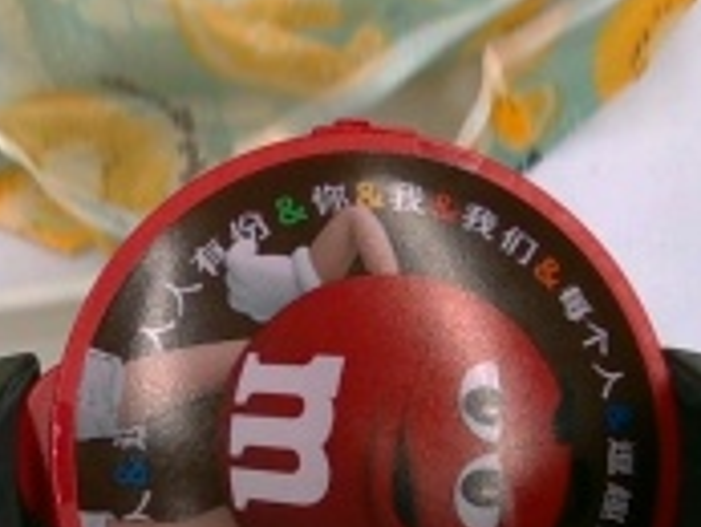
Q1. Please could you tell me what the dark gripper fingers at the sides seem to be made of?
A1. Black rubber or plastic, it seems

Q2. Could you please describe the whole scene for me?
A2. A round container with a red rim fills much of the view, and its dark brown face shows a smiling red M&M's character lying sideways with Chinese writing curving around it. Behind it is a pale green sheet or packet printed with yellow and orange fruit, on a whitish surface. Dark gripper fingers are visible at the left and right edges.

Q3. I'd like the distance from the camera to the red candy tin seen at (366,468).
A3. I'd say 83 mm.

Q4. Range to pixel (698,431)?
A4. Approximately 88 mm.

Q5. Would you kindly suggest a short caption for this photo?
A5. Round red M&M's candy container

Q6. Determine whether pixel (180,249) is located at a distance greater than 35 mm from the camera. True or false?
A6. True.

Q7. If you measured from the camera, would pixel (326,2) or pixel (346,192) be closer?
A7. Pretty sure it's pixel (346,192).

